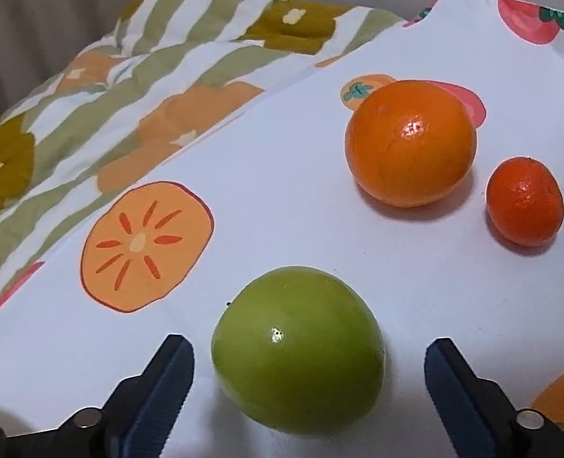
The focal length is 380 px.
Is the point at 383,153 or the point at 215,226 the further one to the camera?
the point at 215,226

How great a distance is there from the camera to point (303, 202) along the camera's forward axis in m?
0.191

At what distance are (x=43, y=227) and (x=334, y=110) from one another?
1.596 feet

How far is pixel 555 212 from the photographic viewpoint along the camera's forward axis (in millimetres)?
131

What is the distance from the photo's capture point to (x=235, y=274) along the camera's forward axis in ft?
0.568

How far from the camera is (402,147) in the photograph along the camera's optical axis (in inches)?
5.72

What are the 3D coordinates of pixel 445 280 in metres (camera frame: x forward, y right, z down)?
(0.149, 0.068, 0.021)

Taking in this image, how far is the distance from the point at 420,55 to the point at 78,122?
579 millimetres

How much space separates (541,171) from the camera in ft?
0.442

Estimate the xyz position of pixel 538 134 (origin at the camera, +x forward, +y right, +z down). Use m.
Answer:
(0.189, 0.154, -0.059)

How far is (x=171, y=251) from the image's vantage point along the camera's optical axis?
0.621ft

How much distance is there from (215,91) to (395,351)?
0.544m

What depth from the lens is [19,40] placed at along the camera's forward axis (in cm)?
82.3

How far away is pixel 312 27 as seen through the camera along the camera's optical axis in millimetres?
655

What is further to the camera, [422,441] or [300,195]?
[300,195]

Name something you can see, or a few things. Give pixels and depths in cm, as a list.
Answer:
- white fruit-print cloth (376, 260): 16.2 cm
- small tangerine (524, 202): 13.1 cm
- green apple (298, 350): 9.5 cm

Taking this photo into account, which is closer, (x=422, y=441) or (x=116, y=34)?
(x=422, y=441)

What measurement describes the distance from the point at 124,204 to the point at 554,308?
0.769 feet
